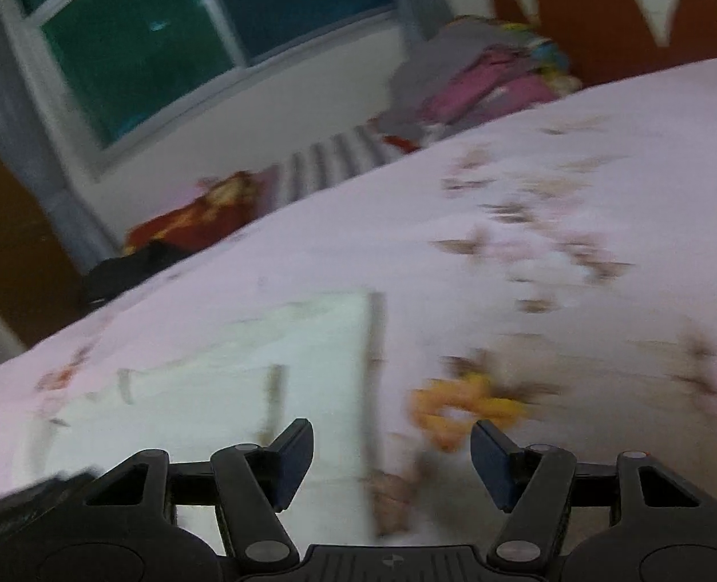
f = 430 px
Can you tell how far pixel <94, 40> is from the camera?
55.3 inches

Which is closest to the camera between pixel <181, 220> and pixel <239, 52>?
Pixel <181, 220>

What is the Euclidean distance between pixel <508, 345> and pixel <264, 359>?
7.2 inches

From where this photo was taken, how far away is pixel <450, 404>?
9.1 inches

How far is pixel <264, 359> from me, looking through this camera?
12.8 inches

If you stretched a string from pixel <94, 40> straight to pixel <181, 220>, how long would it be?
42.8 inches

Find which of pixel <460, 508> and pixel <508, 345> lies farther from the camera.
Pixel <508, 345>

